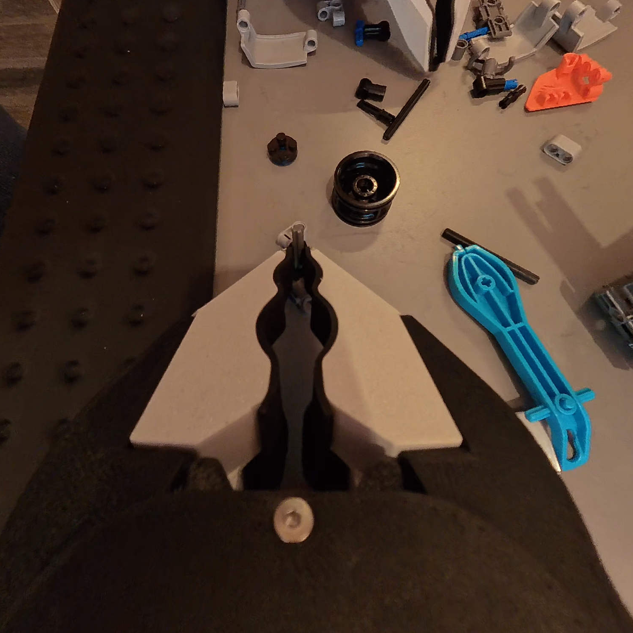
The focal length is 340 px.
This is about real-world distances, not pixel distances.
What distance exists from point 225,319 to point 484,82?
19.7 centimetres

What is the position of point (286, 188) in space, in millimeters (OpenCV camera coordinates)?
(-17, -69, 175)

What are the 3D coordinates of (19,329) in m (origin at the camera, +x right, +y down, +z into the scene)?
(-0.123, 0.005, 0.135)

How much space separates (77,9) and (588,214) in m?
0.303

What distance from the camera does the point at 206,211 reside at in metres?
0.157

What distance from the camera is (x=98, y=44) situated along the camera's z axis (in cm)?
16.8

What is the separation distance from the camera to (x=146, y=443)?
0.064m

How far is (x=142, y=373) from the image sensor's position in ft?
0.250

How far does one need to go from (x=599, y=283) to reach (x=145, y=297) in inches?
8.08

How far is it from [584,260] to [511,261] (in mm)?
34

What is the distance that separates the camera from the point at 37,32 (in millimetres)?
1542

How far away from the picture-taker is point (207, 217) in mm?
158

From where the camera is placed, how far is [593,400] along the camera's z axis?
0.155 metres

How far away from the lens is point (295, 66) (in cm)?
19.3

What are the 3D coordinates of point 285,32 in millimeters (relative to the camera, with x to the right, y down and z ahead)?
(-20, -181, 198)

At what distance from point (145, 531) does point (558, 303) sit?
0.181 metres

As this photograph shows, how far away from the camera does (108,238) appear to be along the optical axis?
14.4 cm

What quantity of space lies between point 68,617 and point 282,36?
0.840ft
